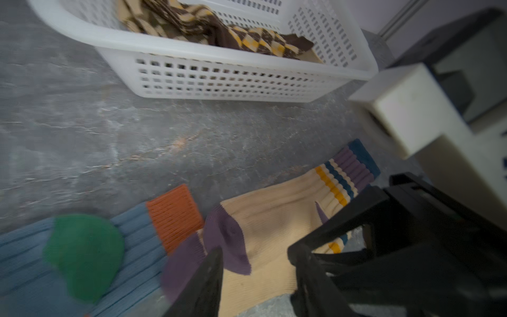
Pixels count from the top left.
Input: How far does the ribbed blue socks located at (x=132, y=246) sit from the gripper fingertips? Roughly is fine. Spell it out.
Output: thirteen centimetres
